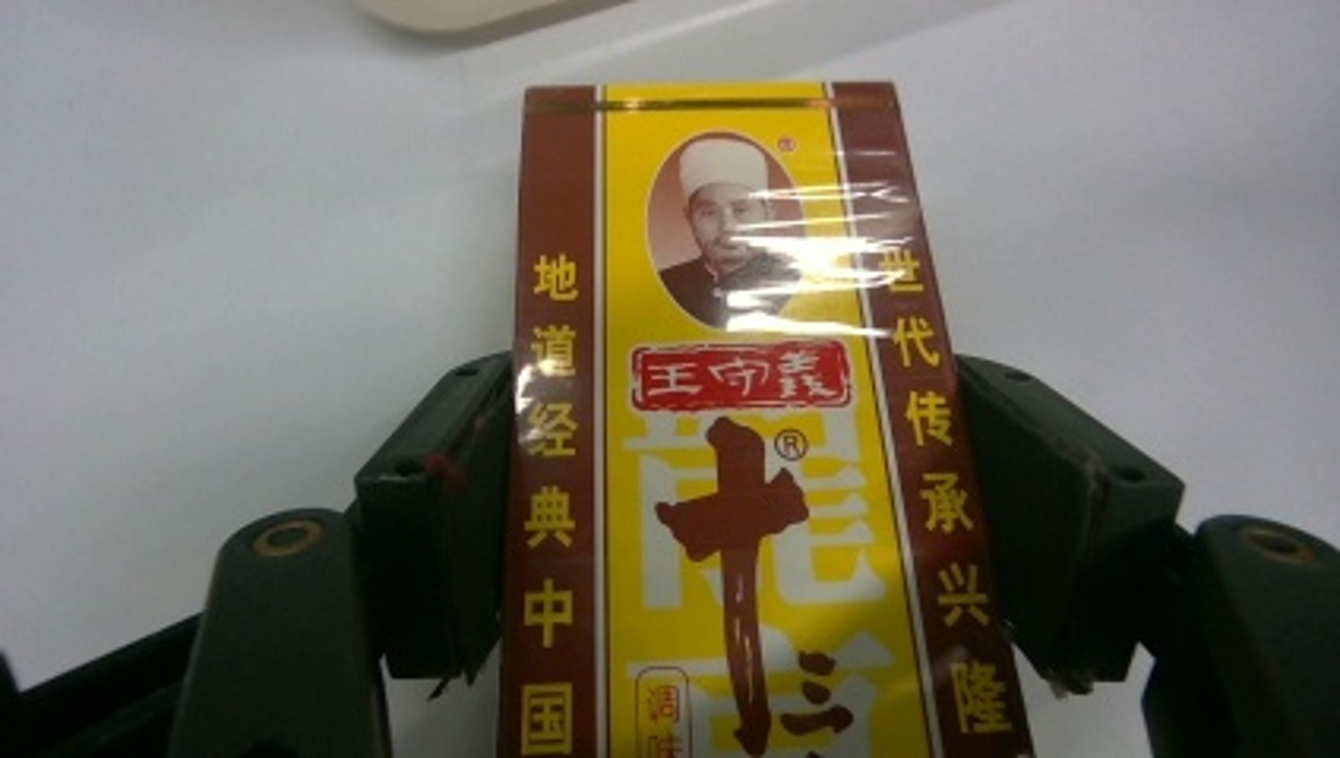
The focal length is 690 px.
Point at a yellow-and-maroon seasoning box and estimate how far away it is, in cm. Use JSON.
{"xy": [750, 614], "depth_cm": 7.2}
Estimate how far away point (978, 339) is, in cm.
12.2
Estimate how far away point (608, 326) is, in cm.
8.4
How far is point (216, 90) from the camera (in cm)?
13.7
